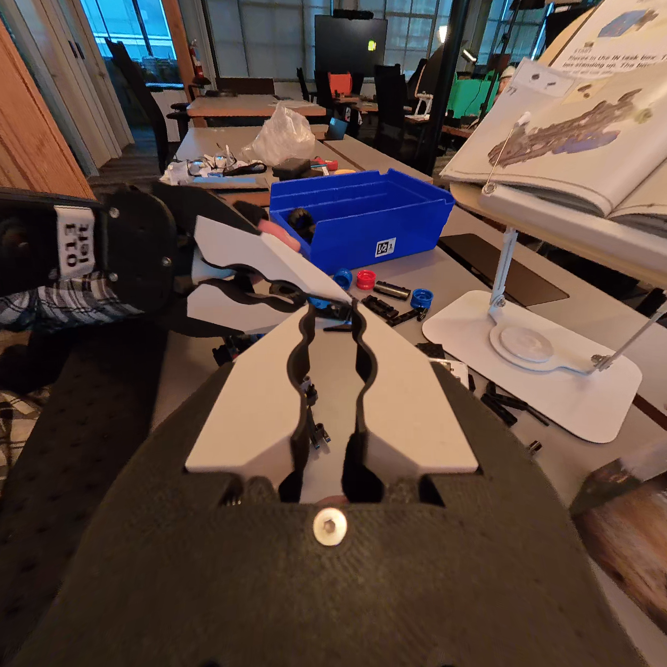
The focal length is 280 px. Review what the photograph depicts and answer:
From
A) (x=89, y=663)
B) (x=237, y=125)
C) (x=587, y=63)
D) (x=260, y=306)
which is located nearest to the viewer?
(x=89, y=663)

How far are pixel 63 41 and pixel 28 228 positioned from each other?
557.6 centimetres

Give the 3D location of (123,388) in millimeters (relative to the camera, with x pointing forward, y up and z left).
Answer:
(289, -57, 217)

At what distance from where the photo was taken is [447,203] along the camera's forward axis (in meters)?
0.515

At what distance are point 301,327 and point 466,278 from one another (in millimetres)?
462

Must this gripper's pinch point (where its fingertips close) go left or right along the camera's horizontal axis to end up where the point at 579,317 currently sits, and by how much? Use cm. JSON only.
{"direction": "right", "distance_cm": 36.7}

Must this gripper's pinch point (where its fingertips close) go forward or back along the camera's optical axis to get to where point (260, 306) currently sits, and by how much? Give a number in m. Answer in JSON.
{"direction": "forward", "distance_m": 0.019}

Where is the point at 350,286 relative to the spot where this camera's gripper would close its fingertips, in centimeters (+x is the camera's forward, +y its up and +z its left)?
(31.7, 6.4, -2.8)

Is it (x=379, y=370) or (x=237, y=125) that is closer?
(x=379, y=370)

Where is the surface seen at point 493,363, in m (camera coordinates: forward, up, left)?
(0.345, -0.037, -0.198)

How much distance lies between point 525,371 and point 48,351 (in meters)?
0.598

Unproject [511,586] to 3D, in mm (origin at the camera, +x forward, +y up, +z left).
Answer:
(43, -39, -27)

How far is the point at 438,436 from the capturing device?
0.229 feet

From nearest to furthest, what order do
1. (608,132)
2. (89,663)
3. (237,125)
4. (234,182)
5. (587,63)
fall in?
(89,663) < (608,132) < (587,63) < (234,182) < (237,125)

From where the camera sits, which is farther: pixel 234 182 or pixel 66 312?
pixel 234 182

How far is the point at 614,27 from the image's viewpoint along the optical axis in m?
0.270

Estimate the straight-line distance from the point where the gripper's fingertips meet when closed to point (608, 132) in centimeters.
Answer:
27.9

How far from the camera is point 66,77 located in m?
3.288

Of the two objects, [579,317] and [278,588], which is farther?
[579,317]

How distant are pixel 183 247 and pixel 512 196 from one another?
0.289 meters

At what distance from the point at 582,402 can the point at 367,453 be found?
0.353m

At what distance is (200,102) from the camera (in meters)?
1.790

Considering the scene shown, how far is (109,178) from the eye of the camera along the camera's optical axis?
335.3cm

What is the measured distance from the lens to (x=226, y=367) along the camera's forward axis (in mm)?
91

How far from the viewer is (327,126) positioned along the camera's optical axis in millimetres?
1582

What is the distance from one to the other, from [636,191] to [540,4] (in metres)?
2.347

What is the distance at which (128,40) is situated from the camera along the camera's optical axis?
185.57 inches
